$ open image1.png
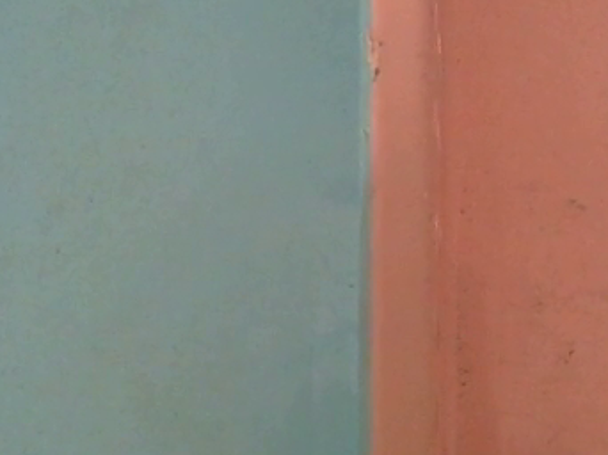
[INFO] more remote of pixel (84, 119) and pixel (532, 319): Pixel (84, 119)
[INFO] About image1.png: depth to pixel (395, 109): 7.2 cm
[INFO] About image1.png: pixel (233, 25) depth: 14.8 cm
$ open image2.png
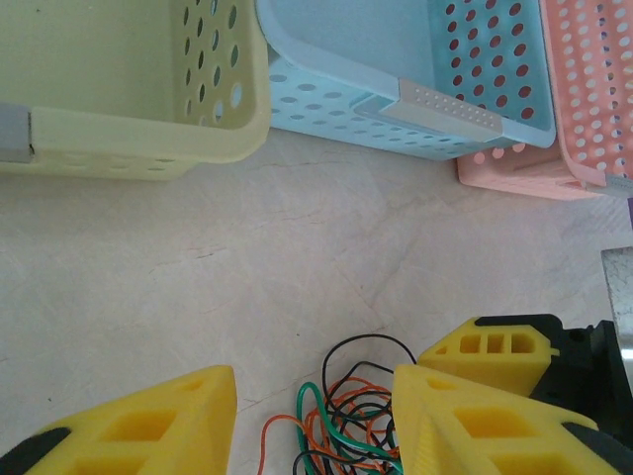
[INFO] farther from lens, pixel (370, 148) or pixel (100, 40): Pixel (370, 148)
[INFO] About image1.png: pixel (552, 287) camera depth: 12.4 cm
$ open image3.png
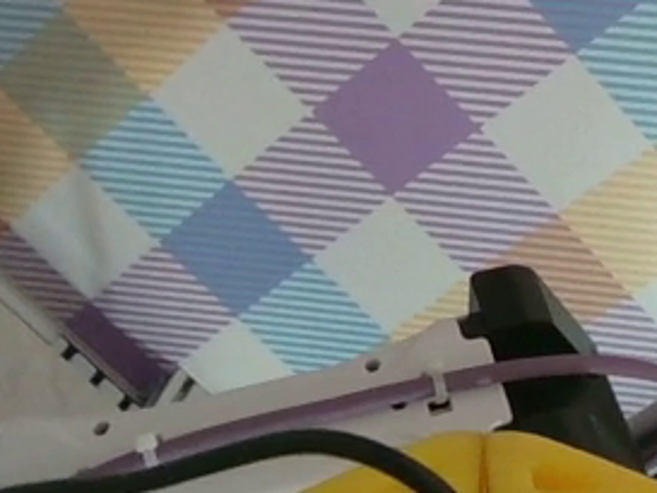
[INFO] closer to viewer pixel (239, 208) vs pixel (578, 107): Pixel (578, 107)
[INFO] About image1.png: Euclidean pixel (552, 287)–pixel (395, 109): 6.8 cm
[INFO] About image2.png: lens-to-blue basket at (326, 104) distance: 18.7 cm
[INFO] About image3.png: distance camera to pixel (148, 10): 68.6 cm
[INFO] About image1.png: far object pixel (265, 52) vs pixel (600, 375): Pixel (265, 52)
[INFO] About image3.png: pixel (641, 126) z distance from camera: 63.6 cm
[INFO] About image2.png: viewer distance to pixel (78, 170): 15.3 cm
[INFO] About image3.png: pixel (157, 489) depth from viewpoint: 32.1 cm
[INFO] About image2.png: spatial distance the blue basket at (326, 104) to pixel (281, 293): 10.2 cm
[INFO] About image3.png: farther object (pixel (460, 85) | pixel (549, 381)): Pixel (460, 85)
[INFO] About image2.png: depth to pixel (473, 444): 5.8 cm
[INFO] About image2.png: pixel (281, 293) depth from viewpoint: 21.5 cm
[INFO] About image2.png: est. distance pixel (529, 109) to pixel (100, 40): 25.2 cm
